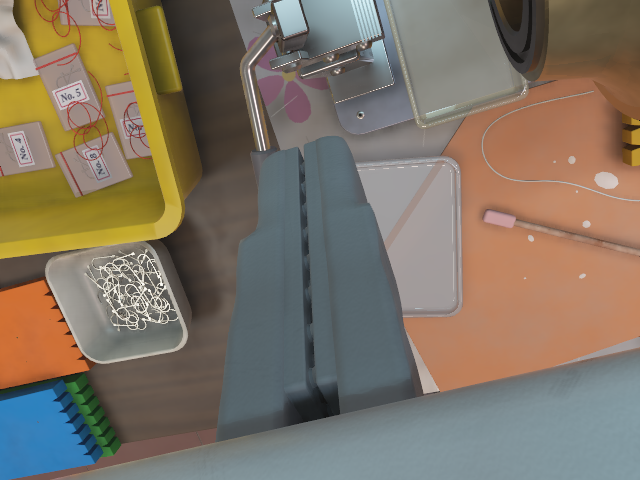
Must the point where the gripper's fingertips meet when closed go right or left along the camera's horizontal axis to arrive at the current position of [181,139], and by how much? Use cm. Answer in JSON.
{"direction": "left", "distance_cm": 7.5}

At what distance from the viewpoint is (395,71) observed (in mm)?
265

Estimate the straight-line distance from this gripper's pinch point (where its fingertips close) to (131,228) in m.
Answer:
0.146

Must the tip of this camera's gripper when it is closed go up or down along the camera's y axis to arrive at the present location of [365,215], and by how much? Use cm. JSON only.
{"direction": "down", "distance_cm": 2.3}

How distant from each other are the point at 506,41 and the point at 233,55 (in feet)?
0.567

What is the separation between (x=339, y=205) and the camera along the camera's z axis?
96mm

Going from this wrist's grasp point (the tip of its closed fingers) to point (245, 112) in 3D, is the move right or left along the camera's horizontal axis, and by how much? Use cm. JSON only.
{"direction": "left", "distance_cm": 4.2}

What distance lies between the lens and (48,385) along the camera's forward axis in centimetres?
36.7

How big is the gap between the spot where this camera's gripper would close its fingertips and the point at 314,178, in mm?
38

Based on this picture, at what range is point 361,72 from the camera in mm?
259

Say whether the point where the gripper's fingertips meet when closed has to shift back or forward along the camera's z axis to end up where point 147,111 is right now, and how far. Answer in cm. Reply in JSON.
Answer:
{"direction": "forward", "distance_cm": 8.7}

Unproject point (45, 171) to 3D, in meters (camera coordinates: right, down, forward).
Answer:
(-0.182, -0.045, 0.325)

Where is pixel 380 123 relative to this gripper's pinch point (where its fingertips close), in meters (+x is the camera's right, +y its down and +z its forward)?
(0.036, -0.038, 0.132)

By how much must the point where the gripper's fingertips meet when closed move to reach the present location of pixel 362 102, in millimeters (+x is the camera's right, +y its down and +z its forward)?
(26, -49, 130)

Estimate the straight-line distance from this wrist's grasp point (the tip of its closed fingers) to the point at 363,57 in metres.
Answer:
0.066

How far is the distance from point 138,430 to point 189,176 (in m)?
0.230

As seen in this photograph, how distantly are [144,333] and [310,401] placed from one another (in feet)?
1.009

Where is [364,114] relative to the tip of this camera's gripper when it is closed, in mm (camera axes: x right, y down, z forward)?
(27, -43, 131)

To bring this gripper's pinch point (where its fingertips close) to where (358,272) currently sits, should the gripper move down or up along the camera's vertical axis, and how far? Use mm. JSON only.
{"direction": "down", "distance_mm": 33}

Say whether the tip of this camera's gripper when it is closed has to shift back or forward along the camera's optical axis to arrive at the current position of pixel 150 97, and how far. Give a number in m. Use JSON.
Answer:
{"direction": "forward", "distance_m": 0.084}
